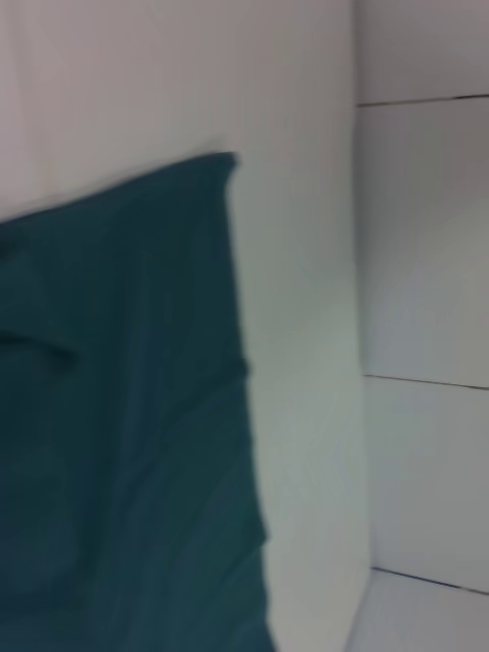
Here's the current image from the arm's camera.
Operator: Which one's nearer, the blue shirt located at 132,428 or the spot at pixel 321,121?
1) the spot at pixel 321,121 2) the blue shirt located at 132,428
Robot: 2) the blue shirt located at 132,428
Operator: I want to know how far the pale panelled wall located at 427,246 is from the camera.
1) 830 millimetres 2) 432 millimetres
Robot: 1) 830 millimetres
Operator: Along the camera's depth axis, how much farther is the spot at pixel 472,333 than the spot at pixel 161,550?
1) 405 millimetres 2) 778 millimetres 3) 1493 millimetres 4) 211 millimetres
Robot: 1) 405 millimetres
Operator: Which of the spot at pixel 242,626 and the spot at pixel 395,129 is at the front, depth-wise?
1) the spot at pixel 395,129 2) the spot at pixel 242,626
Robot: 2) the spot at pixel 242,626
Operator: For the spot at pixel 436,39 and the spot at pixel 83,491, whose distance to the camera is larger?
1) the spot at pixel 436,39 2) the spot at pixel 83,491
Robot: 1) the spot at pixel 436,39
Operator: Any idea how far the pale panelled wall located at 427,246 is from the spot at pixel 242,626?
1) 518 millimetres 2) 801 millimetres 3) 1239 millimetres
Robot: 1) 518 millimetres
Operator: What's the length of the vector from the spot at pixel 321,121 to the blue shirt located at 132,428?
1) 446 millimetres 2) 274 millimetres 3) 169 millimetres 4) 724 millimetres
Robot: 1) 446 millimetres
